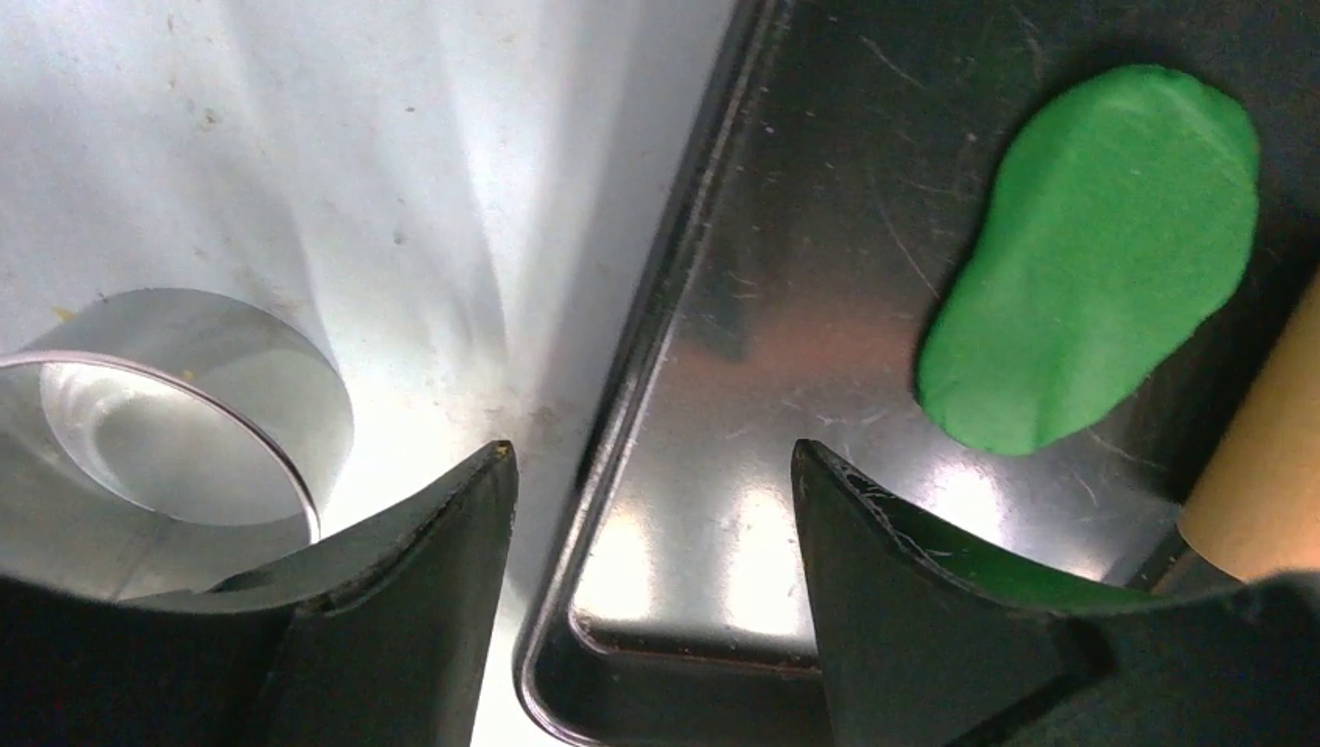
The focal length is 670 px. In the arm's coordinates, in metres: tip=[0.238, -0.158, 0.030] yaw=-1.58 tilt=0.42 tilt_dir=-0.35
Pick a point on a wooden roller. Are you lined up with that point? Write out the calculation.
Wooden roller: pixel (1249, 522)
Going straight down, the gripper lands at: (640, 398)
Error right in the image ≈ 0.177 m
Error up in the image ≈ -0.045 m
Image right, in the arm's axes = (cos(yaw), sin(yaw)) = (cos(-1.58), sin(-1.58)) = (-0.009, -1.000)
Image up, in the arm's axes = (-sin(yaw), cos(yaw)) = (1.000, -0.009)
Move = error right × image right + error up × image up = 0.177 × (-0.009, -1.000) + (-0.045) × (1.000, -0.009) = (-0.047, -0.177) m
Target = tip + move = (0.238, -0.158) + (-0.047, -0.177) = (0.191, -0.335) m
Distance to move = √((-0.047)² + (-0.177)²) = 0.183 m
Lined up (within 0.02 m)? 0.183 ≥ 0.02, so no
